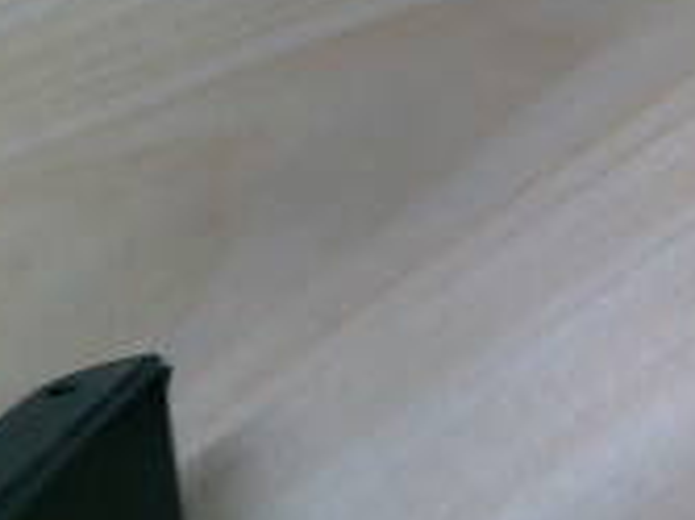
Query: What's the spatial distance between the spot at pixel (x=534, y=280) and the spot at pixel (x=597, y=126) (millimeters)? Roughly is fine. Spell it out.
Result: Twenty-seven millimetres.
Query: What's the spatial distance between the spot at pixel (x=201, y=122) and the spot at pixel (x=318, y=405) (millimeters)? Roughly is fine. Spell it out.
Result: Forty-eight millimetres.
Query: What's the spatial distance between the spot at pixel (x=285, y=131) and the spot at pixel (x=93, y=18) (millimeters)? Roughly is fine. Spell it out.
Result: Thirty-nine millimetres.
Query: Tell me how far into the scene the spot at pixel (x=534, y=280) sits, measured from the camera. (Unit: millimeters) Roughly is fine. Spell it out.
Result: One hundred fourteen millimetres.
Query: What depth would a depth sensor at the camera report for the spot at pixel (x=597, y=126) (millimeters)? Roughly is fine. Spell it out.
Result: One hundred twenty-six millimetres.
Query: Along the viewing direction, how far away is the spot at pixel (x=692, y=189) (millimeters)? Roughly is fine. Spell it out.
Result: One hundred nineteen millimetres.
Query: camera distance: the spot at pixel (x=93, y=18) less than the spot at pixel (x=318, y=405)?
Result: No.
